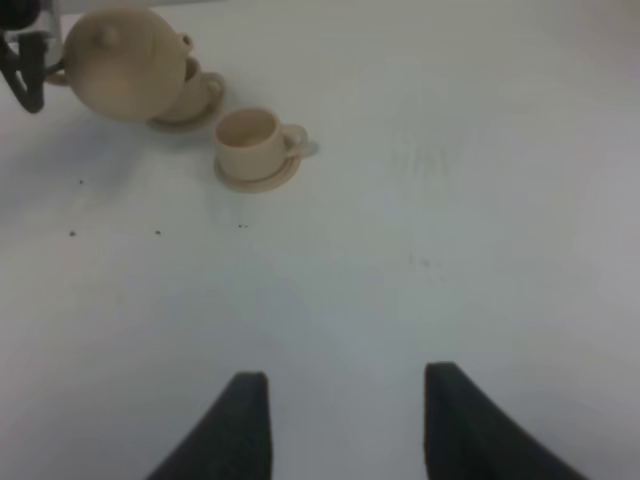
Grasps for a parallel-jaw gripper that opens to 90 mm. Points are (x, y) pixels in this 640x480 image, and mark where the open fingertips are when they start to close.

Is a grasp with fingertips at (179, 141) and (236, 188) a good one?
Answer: No

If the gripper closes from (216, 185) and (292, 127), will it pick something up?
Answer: Yes

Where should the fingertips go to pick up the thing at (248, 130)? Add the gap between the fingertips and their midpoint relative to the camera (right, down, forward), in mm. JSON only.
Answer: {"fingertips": [[204, 160], [293, 165]], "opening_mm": 76, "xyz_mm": [-61, -64, 500]}

